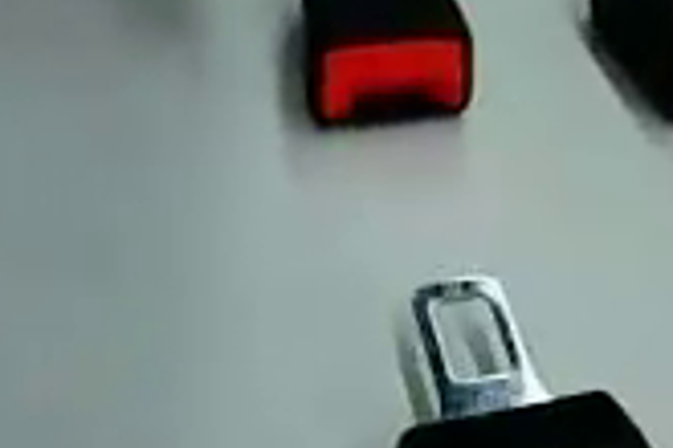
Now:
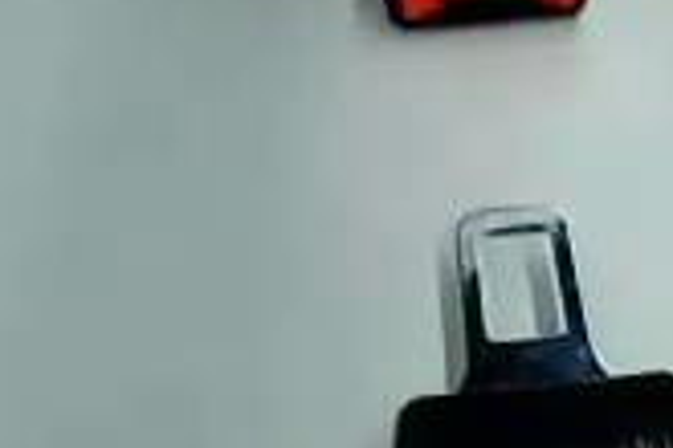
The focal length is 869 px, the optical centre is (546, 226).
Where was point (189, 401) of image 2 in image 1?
[192, 428]
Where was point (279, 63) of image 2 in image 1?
[223, 160]
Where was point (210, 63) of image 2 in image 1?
[162, 161]
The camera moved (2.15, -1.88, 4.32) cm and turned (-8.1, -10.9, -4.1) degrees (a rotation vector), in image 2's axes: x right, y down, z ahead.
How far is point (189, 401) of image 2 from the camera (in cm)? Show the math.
Match in image 1: (192, 428)
Lens distortion: too large to triangulate
Estimated depth ≈ 15.1 cm
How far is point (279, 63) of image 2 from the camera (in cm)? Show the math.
Match in image 1: (223, 160)
Lens distortion: too large to triangulate
Estimated depth ≈ 20.7 cm
